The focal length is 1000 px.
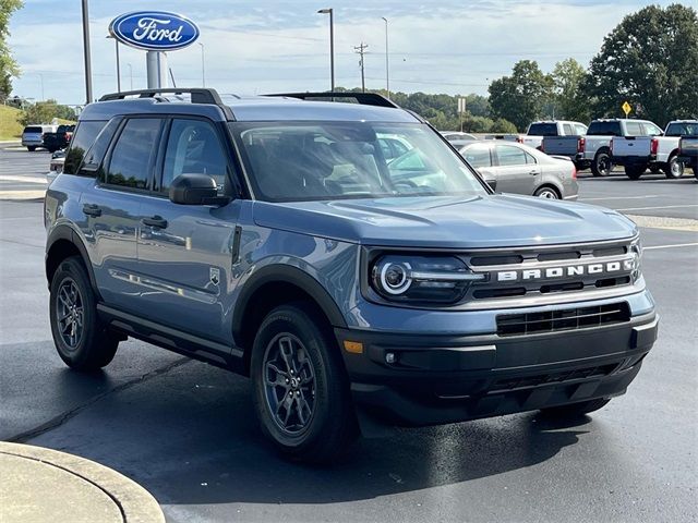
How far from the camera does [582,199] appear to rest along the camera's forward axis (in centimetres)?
2436

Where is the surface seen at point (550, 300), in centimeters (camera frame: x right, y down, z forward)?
(96, 18, 477)

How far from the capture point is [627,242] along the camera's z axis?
5.21m

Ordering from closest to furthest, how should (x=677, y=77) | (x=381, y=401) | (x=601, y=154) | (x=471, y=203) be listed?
(x=381, y=401) < (x=471, y=203) < (x=601, y=154) < (x=677, y=77)

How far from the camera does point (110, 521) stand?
4305mm

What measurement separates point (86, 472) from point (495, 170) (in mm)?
13185

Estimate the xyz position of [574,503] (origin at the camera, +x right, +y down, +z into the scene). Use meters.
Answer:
(1.04, 1.12, 4.61)

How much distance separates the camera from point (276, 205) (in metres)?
5.36

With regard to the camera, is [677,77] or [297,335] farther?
[677,77]

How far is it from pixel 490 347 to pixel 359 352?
60cm

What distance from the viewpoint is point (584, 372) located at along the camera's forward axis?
196 inches

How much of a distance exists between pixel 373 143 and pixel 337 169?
410 millimetres

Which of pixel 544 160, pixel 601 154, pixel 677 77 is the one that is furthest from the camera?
pixel 677 77

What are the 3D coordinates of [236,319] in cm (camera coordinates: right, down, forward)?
(-62, 32, 547)

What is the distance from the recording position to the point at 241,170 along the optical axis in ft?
18.5

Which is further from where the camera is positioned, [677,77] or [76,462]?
[677,77]

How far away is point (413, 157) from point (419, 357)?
2.14m

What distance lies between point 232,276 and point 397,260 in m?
1.20

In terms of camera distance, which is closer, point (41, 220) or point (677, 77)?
point (41, 220)

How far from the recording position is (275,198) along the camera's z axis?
5512 millimetres

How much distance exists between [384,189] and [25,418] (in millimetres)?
2574

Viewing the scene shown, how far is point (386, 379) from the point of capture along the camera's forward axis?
4594mm

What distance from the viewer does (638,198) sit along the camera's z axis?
24594 millimetres
